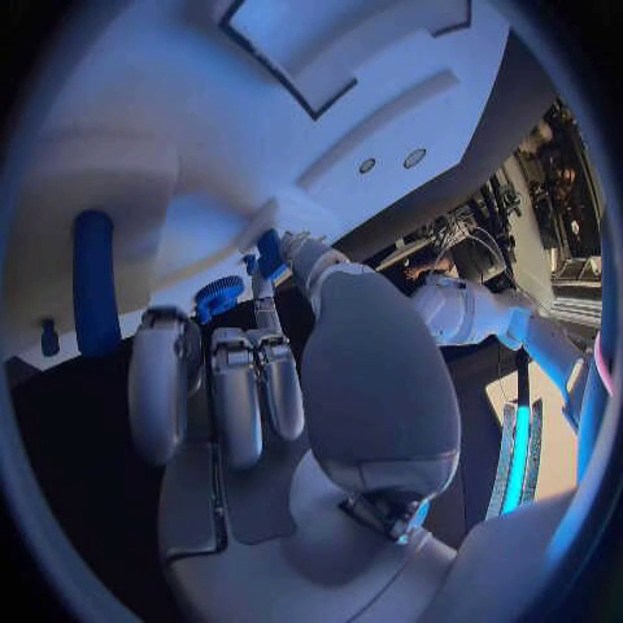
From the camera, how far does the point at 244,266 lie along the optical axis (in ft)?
0.605

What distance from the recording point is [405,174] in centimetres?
13.3

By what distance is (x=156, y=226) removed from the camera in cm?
6.2

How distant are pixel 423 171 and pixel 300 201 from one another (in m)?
0.140

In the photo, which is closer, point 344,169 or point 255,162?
point 255,162

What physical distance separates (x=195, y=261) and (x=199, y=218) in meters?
0.047

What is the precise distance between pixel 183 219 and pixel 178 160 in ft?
0.115

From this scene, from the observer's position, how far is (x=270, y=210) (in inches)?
4.35

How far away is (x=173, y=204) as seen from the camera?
61mm

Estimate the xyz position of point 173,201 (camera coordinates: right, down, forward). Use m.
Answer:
(-0.060, -0.040, 0.060)

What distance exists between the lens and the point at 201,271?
141 millimetres

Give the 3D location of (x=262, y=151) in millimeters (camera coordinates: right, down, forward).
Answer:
(-20, -58, 65)

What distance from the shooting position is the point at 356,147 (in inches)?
3.20

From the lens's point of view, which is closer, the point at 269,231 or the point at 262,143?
the point at 262,143

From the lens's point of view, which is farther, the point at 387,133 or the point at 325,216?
the point at 325,216

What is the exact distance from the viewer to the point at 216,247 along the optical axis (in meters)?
0.120

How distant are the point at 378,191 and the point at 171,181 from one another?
0.168 metres

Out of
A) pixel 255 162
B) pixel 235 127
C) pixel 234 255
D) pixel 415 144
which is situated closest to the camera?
pixel 235 127

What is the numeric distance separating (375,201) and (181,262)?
0.628ft

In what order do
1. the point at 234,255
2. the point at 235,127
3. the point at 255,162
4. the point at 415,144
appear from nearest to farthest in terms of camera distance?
the point at 235,127 < the point at 255,162 < the point at 415,144 < the point at 234,255

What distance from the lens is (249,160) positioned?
0.066 meters

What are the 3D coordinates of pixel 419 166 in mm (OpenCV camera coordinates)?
(108, -110, 125)

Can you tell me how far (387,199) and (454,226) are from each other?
1.131 m
